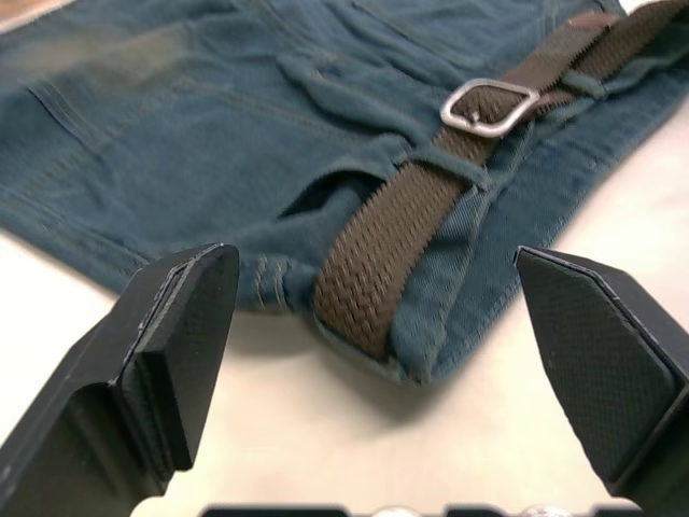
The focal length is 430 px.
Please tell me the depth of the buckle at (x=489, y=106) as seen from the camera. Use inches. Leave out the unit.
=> 9.6
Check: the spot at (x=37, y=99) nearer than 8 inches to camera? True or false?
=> False
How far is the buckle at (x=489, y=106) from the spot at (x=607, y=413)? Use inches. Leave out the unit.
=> 8.3
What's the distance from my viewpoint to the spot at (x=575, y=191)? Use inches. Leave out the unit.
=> 9.2
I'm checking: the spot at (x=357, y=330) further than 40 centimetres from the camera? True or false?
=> False
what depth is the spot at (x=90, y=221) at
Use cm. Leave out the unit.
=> 24.4
